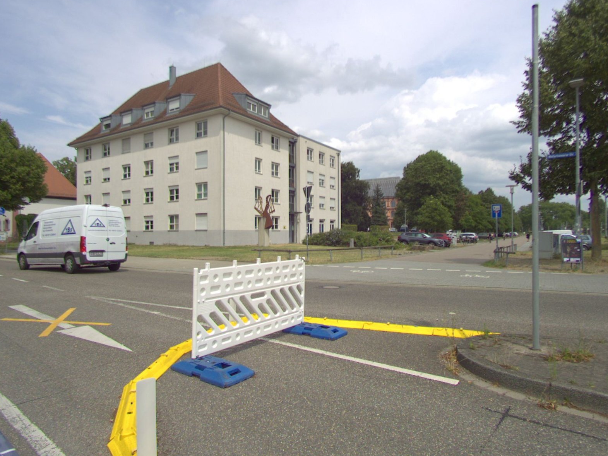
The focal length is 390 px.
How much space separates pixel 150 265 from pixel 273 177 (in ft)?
73.0

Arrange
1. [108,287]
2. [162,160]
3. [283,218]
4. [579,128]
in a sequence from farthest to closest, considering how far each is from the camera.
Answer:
[283,218]
[162,160]
[579,128]
[108,287]

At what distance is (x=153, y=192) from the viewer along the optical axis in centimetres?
3728

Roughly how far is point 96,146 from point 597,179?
146 feet

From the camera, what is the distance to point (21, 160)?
29.3 metres

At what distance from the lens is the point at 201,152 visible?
34038 mm

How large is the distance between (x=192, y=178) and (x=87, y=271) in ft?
70.7

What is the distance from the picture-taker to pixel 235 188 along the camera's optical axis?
34.2 m

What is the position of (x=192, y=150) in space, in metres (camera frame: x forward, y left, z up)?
(34.49, 10.18, 6.85)

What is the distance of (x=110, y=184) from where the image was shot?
41.1m

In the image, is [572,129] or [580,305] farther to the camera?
[572,129]

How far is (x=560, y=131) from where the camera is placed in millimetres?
17096

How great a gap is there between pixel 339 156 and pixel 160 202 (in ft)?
84.2

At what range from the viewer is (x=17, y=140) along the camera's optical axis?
30690 millimetres

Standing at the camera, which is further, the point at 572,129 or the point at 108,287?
the point at 572,129

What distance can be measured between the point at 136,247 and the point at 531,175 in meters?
18.0

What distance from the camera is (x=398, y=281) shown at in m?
12.1

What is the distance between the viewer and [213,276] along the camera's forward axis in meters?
13.9

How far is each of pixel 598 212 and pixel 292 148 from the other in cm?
3138

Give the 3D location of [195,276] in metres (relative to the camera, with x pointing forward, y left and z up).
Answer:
(14.15, 4.03, -1.75)

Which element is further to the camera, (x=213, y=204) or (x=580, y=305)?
(x=213, y=204)

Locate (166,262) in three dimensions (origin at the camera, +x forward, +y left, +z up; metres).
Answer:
(20.23, 7.35, -1.78)

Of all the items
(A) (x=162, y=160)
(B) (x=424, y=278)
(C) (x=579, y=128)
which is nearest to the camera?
(B) (x=424, y=278)
